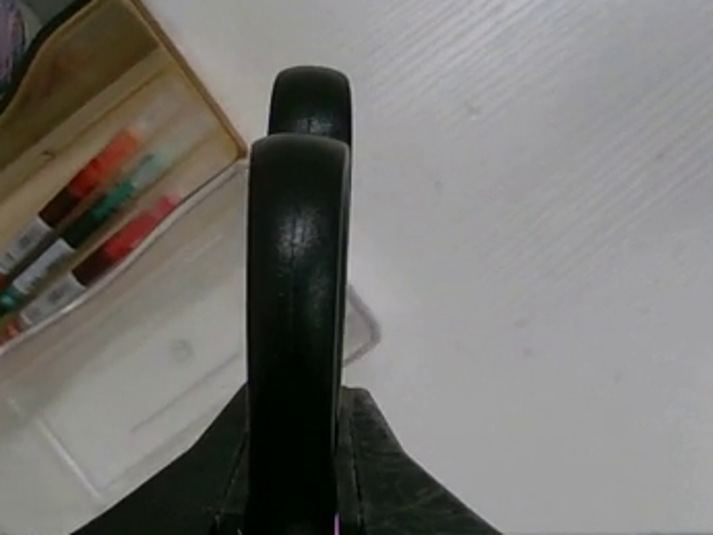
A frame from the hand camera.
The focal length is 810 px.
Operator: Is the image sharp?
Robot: No, it is rather soft and slightly blurry.
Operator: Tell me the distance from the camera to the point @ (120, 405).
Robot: About 35.6 centimetres.
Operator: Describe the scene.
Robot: A black gripper reaches up from the bottom of the view over a pale, wood-grained surface. On the left are a clear plastic container and a brownish container holding three marker-like tubes with white labels. The right side of the surface is mostly empty.
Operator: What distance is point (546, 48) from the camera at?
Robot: About 34.6 centimetres.
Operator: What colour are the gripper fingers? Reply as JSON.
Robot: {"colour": "black"}
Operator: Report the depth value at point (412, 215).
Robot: About 34.9 centimetres.
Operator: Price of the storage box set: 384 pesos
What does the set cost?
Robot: 384 pesos
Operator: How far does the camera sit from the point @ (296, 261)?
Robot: About 9.8 centimetres.
